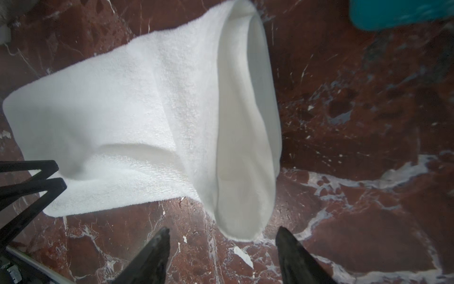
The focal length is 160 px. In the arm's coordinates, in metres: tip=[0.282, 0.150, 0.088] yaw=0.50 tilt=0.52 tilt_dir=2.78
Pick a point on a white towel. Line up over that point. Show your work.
White towel: at (155, 121)
Where the gripper would land: (245, 187)
Gap right in the picture ≈ -0.101 m
Gap up in the picture ≈ 0.065 m
Picture right, in the arm's axes = (cos(yaw), sin(yaw)) = (cos(0.50), sin(0.50)) = (0.878, 0.479)
Picture up, in the arm's axes = (-sin(yaw), cos(yaw)) = (-0.479, 0.878)
Move = gap right × picture right + gap up × picture up = -0.101 × (0.878, 0.479) + 0.065 × (-0.479, 0.878) = (-0.120, 0.009) m
Goal = tip + move = (0.282, 0.150) + (-0.120, 0.009) = (0.162, 0.159) m
Distance to move = √((-0.120)² + 0.009²) = 0.120 m
Lined up before moving (within 0.02 m)? 0.120 ≥ 0.02, so no
